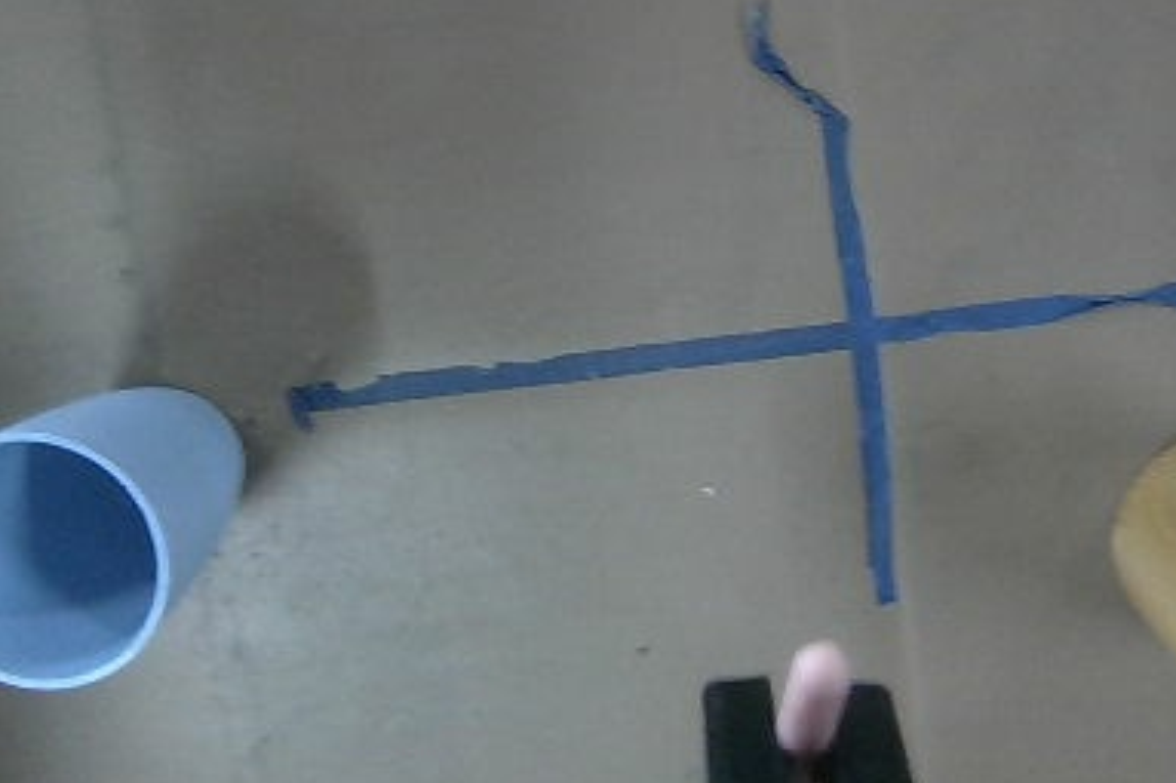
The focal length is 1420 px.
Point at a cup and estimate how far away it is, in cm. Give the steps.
Pixel: (53, 535)
Endpoints: (35, 416), (129, 659)
Size in the image = √((129 − 35)² + (659 − 416)²) = 261 px
Real size ≈ 8.0 cm
Distance from the camera = focal length × real size / size in the image = 1420 × 8.0 / 261 = 43.5 cm
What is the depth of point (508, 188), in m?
0.50
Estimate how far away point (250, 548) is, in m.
0.52
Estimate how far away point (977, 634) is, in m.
0.52
